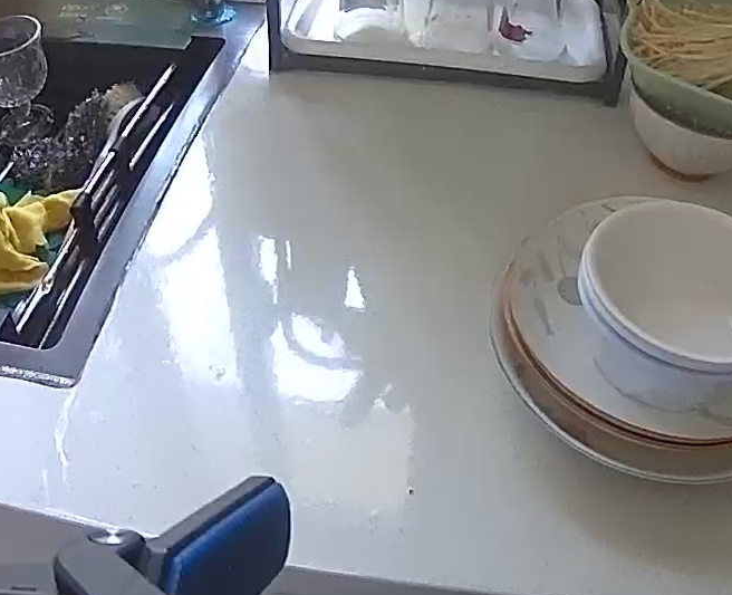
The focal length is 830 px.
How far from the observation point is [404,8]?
0.710 meters

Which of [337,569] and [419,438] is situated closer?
[337,569]

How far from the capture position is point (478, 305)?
514 millimetres

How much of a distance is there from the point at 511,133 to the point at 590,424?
0.984 ft

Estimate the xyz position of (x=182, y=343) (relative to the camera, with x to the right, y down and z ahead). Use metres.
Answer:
(-0.111, 0.027, 0.493)

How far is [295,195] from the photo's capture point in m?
0.581

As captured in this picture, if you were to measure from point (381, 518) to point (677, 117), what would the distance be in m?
0.357

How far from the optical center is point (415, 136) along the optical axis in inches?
24.71

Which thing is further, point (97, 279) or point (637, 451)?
point (97, 279)

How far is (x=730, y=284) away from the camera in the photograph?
448 mm

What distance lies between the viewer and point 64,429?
0.449 m

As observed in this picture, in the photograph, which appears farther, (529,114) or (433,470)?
(529,114)

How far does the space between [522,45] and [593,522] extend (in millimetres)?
435

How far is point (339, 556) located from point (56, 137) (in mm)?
519

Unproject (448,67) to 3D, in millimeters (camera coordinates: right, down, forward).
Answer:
(63, -189, 669)

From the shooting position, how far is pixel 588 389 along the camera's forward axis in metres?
0.407

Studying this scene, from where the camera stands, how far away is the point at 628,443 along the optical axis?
398 millimetres

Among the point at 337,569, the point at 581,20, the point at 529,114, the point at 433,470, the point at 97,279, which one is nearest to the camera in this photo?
the point at 337,569

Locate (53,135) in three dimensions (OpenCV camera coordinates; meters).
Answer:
(-0.309, -0.152, 0.762)

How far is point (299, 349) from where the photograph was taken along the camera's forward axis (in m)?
0.489

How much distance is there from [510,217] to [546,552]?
250 mm

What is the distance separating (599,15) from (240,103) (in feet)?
1.127

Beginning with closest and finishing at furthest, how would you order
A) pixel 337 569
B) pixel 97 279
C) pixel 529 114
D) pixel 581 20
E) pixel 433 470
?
pixel 337 569 < pixel 433 470 < pixel 97 279 < pixel 529 114 < pixel 581 20
